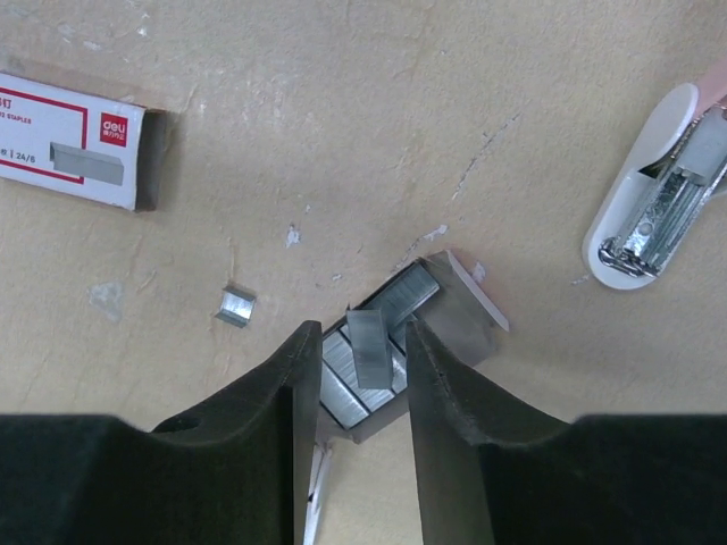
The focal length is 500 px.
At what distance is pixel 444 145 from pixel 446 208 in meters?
0.022

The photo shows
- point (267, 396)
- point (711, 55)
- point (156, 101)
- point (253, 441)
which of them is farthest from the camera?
point (156, 101)

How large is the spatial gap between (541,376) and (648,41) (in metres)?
0.122

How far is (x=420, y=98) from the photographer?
0.172 m

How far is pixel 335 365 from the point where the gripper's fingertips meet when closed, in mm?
47

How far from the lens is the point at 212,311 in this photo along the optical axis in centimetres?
20.1

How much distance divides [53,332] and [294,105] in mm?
143

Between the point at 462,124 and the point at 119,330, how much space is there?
16.2cm

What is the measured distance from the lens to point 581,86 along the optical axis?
16.4 centimetres

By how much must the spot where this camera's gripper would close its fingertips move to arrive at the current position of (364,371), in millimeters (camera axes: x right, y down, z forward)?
(0, 20, 40)

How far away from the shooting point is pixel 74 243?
0.661 ft

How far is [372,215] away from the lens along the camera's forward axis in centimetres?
18.3

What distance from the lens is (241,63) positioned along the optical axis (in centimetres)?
17.7

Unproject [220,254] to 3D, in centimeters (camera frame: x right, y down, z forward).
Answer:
(-5.6, -0.7, 19.5)

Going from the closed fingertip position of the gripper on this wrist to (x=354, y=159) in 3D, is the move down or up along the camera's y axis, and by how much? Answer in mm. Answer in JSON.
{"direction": "up", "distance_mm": 59}

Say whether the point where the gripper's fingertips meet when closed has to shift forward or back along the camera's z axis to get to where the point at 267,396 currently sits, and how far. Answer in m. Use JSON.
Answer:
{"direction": "back", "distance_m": 0.062}

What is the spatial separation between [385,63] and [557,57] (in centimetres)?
5.7

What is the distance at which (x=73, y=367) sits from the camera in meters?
0.216

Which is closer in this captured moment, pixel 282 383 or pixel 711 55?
pixel 282 383

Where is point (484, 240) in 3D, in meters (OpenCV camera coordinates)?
(0.044, -0.012, 0.180)

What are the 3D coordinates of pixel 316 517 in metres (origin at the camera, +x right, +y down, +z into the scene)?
(-0.021, 0.108, 0.214)

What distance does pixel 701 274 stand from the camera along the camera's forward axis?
0.173 metres

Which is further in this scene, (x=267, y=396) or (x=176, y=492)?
(x=267, y=396)

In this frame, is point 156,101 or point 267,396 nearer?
point 267,396

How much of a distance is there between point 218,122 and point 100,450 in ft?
0.550

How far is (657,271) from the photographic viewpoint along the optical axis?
0.159 m

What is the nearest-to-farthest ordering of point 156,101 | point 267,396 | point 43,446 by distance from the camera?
point 43,446 → point 267,396 → point 156,101
